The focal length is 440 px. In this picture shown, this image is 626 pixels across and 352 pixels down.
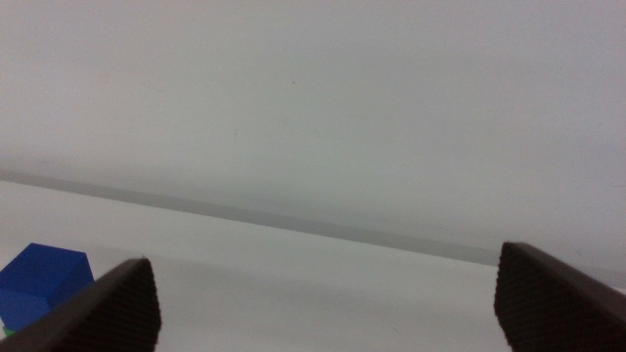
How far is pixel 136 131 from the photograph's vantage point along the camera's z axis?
0.68 meters

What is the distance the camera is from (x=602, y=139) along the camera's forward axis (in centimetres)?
56.0

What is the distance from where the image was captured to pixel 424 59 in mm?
545

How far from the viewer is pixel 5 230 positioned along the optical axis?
0.54 meters

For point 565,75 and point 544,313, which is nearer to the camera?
point 544,313

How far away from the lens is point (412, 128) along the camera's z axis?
59.6 centimetres

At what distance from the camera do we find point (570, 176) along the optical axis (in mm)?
593

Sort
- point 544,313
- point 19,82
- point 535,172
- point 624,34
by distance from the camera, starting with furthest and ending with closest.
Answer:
1. point 19,82
2. point 535,172
3. point 624,34
4. point 544,313

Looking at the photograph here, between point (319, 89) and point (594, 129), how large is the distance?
0.35 metres

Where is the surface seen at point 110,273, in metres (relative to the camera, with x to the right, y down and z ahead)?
(-0.048, 0.023, 0.104)

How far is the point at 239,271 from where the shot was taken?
0.56 meters

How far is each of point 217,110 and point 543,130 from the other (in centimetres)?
43.6

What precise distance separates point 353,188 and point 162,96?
30.7 centimetres

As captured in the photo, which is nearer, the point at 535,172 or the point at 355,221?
the point at 535,172

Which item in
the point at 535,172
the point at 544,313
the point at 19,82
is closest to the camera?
the point at 544,313

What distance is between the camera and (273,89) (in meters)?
0.60

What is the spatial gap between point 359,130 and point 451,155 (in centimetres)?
13.0

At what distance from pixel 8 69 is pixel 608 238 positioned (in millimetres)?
901

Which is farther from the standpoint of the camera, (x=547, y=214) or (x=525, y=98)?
(x=547, y=214)

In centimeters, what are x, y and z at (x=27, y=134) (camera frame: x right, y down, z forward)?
(-45.6, -6.5, 71.1)

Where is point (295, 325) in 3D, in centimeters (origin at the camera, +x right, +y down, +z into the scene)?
(-1.9, 16.8, 49.6)

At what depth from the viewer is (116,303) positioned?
98mm

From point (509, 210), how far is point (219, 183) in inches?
17.17
